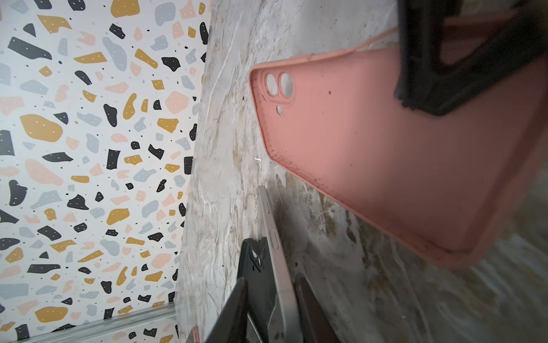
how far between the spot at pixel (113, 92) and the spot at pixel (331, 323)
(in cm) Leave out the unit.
63
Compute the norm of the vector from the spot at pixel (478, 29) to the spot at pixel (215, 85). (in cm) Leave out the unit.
45
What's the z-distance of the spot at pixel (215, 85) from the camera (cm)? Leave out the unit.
43
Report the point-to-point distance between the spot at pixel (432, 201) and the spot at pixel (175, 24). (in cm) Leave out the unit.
64
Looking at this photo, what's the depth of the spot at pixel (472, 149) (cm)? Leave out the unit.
7
